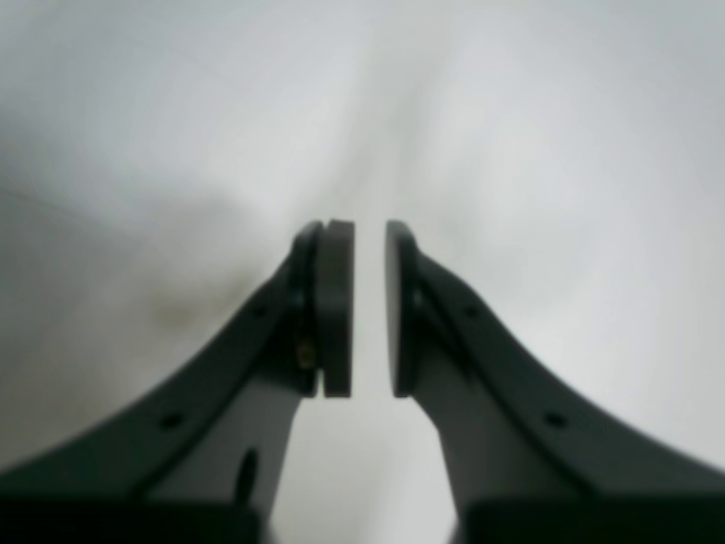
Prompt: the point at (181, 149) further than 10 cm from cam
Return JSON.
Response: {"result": true}

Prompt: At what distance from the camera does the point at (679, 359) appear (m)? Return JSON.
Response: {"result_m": 0.227}

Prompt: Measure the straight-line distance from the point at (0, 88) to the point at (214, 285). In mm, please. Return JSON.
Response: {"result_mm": 125}

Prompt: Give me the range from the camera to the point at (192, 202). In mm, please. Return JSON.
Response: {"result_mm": 189}

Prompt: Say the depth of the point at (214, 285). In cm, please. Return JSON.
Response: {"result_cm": 18.8}

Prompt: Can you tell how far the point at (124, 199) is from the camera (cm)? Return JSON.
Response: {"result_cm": 18.4}

